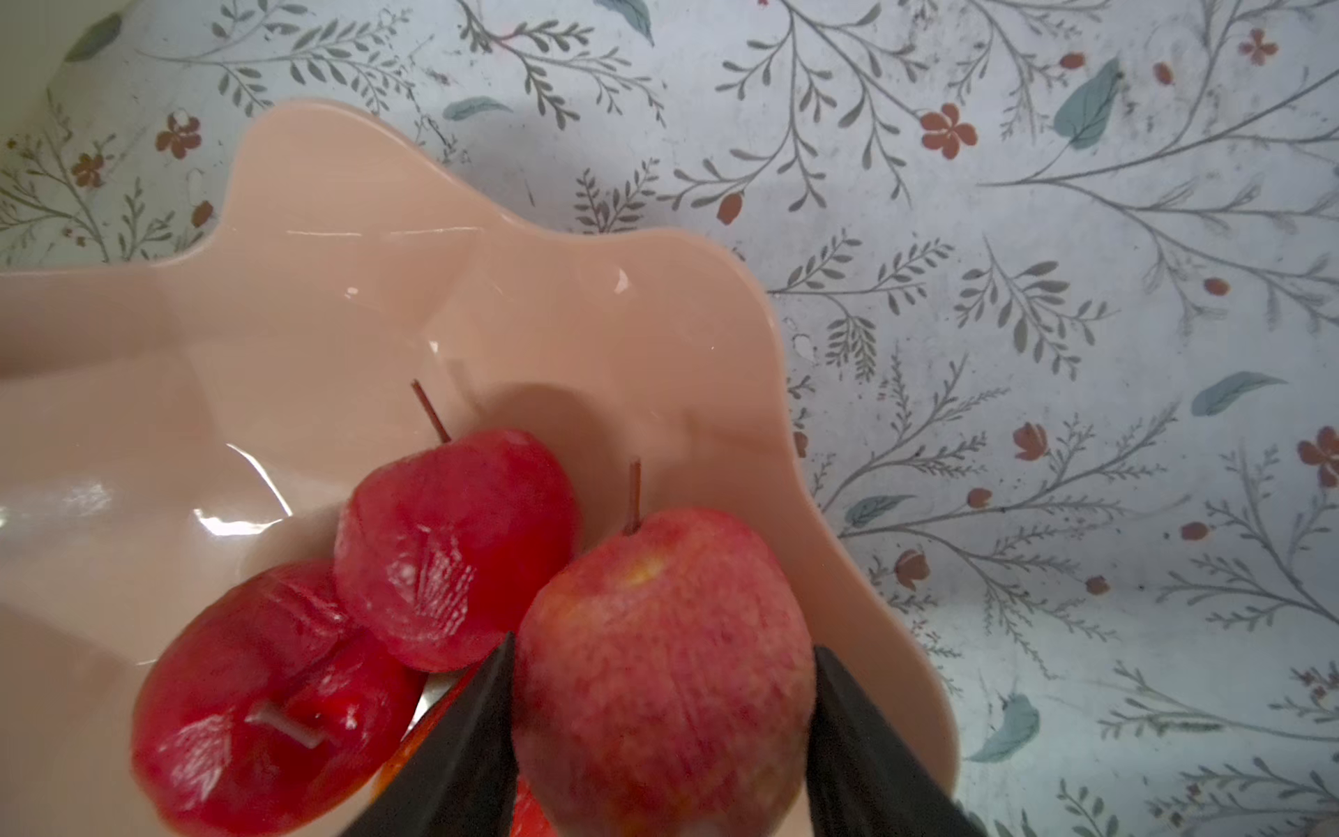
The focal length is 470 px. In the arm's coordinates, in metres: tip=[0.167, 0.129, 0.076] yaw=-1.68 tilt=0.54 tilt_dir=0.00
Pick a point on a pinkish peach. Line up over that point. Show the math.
Pinkish peach: at (651, 593)
Where the gripper would land: (666, 677)
Error right in the picture ≈ -0.001 m
Error up in the picture ≈ 0.019 m
Picture right, in the arm's axes = (cos(yaw), sin(yaw)) = (cos(-1.68), sin(-1.68)) = (-0.109, -0.994)
Picture up, in the arm's axes = (-sin(yaw), cos(yaw)) = (0.994, -0.109)
Move = error right * picture right + error up * picture up = -0.001 * (-0.109, -0.994) + 0.019 * (0.994, -0.109) = (0.019, -0.001) m
Goal = tip + move = (0.167, 0.129) + (0.019, -0.001) = (0.186, 0.128) m
Length of the move = sqrt(0.019^2 + (-0.001)^2) = 0.019 m
Lined up to begin with (within 0.02 m)? 0.019 < 0.02, so yes
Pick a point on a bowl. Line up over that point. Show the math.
Bowl: at (326, 326)
Where the gripper would land: (666, 677)
Error right in the picture ≈ -0.100 m
Error up in the picture ≈ 0.075 m
Picture right, in the arm's axes = (cos(yaw), sin(yaw)) = (cos(-1.68), sin(-1.68)) = (-0.109, -0.994)
Picture up, in the arm's axes = (-sin(yaw), cos(yaw)) = (0.994, -0.109)
Move = error right * picture right + error up * picture up = -0.100 * (-0.109, -0.994) + 0.075 * (0.994, -0.109) = (0.085, 0.091) m
Goal = tip + move = (0.167, 0.129) + (0.085, 0.091) = (0.252, 0.220) m
Length of the move = sqrt(0.085^2 + 0.091^2) = 0.125 m
Lined up to begin with (within 0.02 m)? 0.125 >= 0.02, so no
